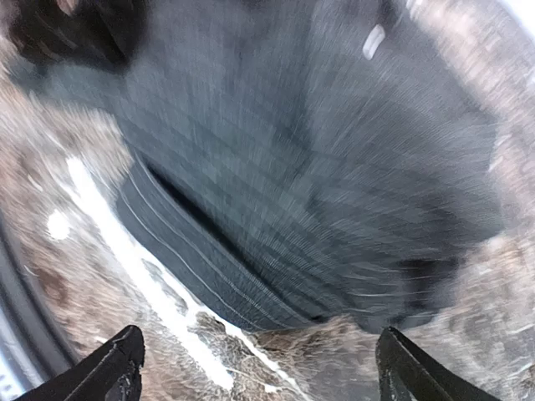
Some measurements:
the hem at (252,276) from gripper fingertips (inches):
2.7
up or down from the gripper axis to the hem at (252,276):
down
